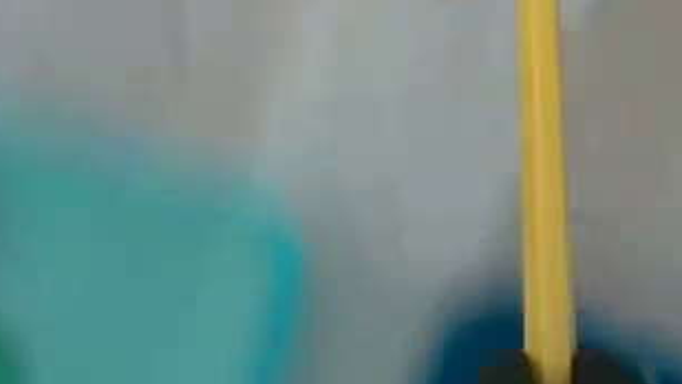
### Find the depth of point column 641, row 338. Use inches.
Roughly 9.3 inches.

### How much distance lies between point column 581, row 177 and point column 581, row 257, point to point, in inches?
~1.1 inches

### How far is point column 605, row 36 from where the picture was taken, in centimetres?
24.7 centimetres or so.

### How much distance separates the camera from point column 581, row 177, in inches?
I'd estimate 9.7 inches.

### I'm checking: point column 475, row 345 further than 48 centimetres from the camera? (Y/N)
N

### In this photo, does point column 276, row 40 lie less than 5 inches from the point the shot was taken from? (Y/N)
N

